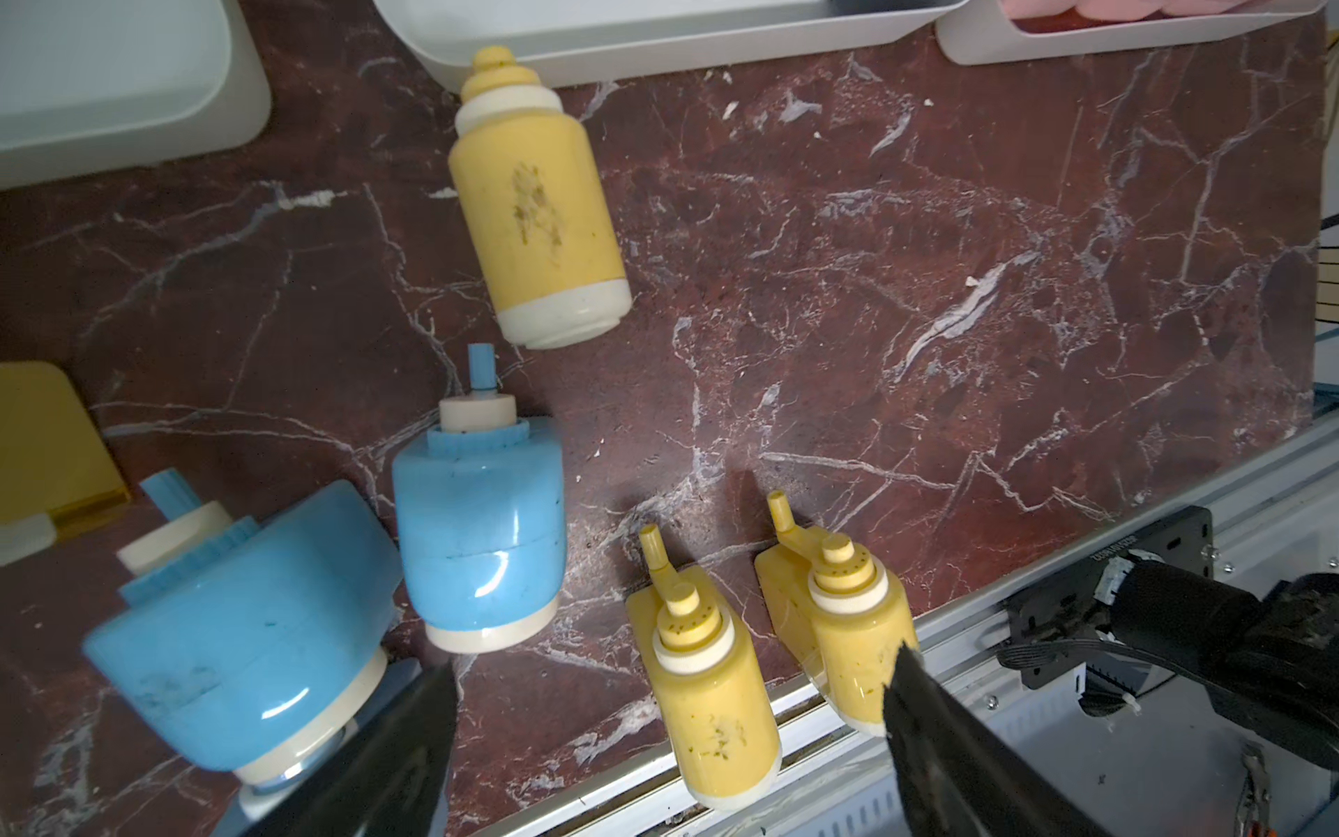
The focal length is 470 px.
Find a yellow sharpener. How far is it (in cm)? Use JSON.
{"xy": [699, 658], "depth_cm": 18.5}
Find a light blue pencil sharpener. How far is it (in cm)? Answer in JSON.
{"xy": [476, 475], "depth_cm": 14.7}
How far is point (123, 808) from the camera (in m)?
0.21
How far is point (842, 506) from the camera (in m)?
0.29
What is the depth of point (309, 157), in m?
0.19
